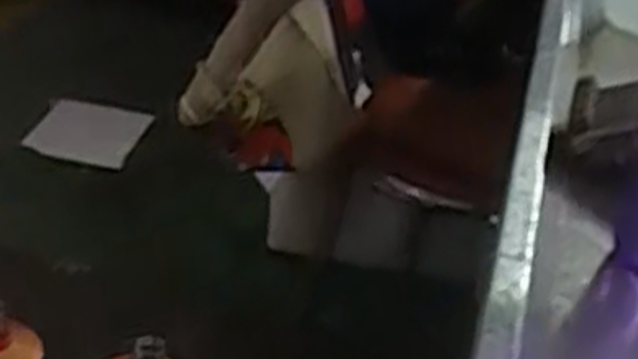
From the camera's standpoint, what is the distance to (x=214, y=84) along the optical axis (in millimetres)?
1610

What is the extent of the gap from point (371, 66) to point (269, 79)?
23.2 centimetres

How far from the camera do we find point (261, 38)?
1577mm

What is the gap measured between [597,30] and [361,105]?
440mm

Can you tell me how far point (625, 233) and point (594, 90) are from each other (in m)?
0.254

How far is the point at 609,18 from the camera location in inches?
53.10

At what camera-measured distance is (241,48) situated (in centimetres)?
155.6

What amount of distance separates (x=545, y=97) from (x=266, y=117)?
1.863 feet

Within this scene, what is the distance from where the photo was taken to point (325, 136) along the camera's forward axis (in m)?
1.683

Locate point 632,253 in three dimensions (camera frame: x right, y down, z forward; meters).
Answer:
(0.217, 0.051, 0.825)

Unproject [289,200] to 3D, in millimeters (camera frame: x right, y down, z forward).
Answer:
(-48, 34, 1864)

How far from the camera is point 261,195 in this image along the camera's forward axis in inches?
73.69

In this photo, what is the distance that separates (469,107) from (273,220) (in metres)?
0.488

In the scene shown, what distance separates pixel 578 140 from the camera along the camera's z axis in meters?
0.971

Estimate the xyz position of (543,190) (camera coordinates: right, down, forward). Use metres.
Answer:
(0.171, 0.009, 0.902)

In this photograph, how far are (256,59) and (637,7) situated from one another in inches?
19.02

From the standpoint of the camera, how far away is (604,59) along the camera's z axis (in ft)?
4.440

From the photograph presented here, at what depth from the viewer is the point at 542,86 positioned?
1106 mm
